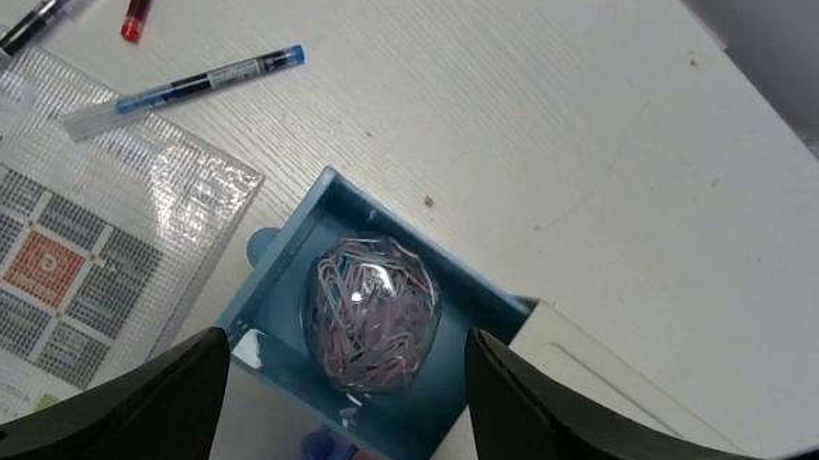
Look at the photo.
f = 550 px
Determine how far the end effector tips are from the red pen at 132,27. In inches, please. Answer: 10.4
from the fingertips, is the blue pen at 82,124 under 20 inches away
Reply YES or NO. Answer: YES
